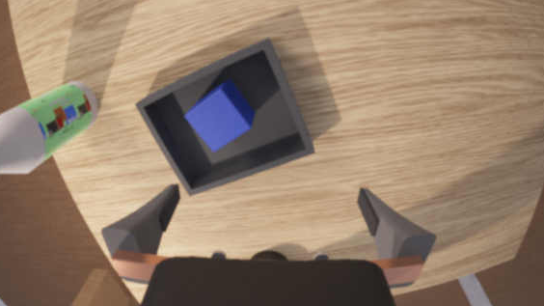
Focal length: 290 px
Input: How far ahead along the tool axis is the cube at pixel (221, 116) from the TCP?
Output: I'd say 12.0 cm.
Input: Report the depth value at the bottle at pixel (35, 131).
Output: 20.5 cm.
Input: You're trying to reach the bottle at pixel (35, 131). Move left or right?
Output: Left, I think.
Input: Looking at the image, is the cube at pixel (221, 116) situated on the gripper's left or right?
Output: I'm going with left.
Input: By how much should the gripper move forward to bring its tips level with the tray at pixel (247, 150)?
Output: Something like 16.5 cm.
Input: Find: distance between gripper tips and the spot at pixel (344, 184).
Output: 21.3 cm from the fingertips.
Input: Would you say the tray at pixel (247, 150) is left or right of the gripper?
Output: Left, as far as I can tell.
